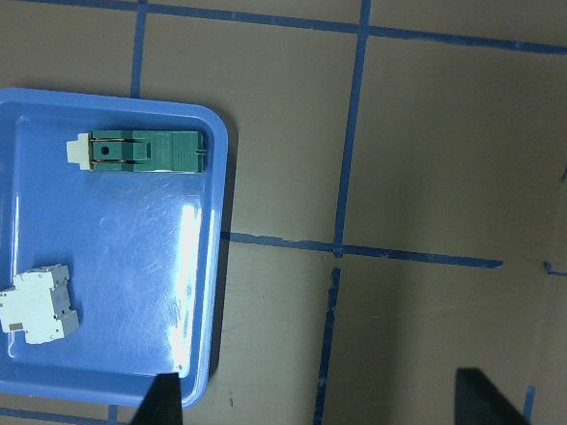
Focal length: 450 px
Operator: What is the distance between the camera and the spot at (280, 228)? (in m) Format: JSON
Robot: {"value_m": 0.501}
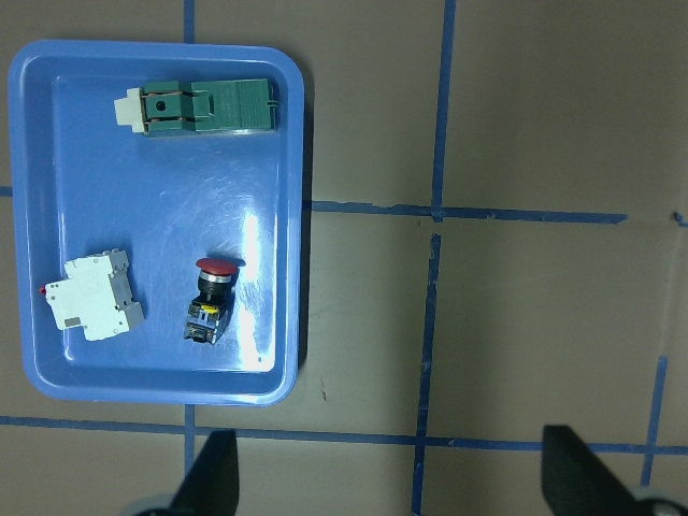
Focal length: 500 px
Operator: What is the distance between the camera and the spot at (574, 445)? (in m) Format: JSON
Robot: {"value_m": 0.130}
